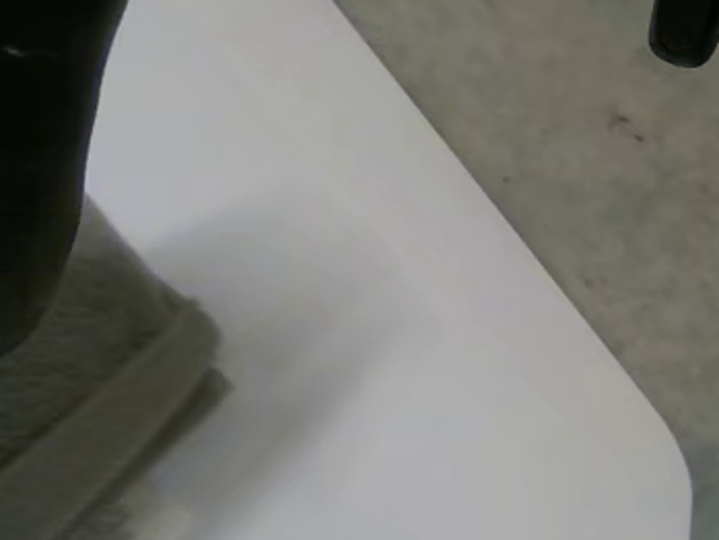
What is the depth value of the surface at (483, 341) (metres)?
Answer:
0.452 metres.
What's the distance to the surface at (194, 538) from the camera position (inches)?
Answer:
10.0 inches or so.
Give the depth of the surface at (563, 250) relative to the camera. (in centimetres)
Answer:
Around 57.6 centimetres.
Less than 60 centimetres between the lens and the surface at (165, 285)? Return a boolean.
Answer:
true
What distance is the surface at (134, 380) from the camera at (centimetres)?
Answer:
26.7 centimetres, roughly.
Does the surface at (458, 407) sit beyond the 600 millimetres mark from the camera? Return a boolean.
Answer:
false
